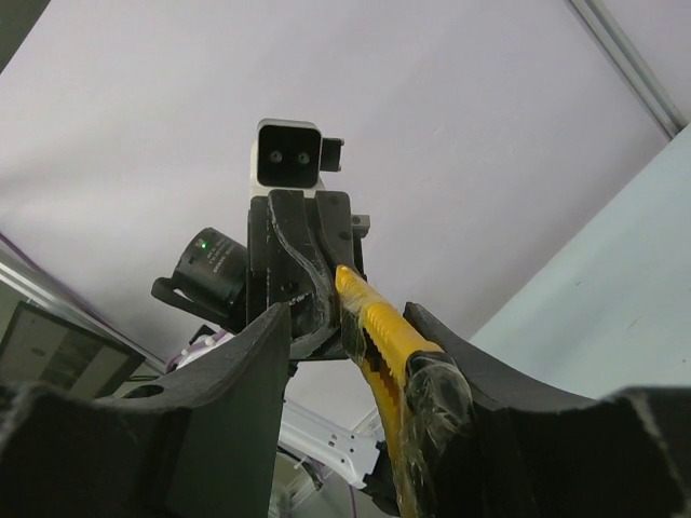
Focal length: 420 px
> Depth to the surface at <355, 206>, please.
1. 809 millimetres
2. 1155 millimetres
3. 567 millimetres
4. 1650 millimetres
1
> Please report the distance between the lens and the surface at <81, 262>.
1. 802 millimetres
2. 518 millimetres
1
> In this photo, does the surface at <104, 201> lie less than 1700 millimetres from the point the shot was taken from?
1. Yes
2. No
1
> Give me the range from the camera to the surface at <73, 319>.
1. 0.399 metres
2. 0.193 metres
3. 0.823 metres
3
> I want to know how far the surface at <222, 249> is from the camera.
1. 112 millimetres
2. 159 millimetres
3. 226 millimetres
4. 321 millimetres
4
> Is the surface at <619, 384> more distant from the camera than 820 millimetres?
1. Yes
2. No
2
